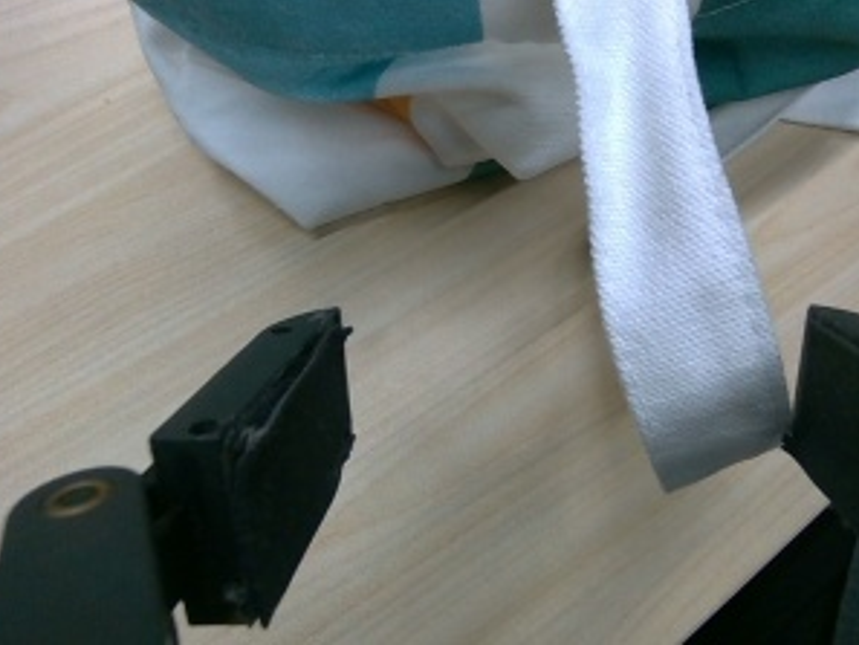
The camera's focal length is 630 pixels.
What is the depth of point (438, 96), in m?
0.151
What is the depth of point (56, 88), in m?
0.195
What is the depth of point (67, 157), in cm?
18.6
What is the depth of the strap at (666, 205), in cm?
9.8
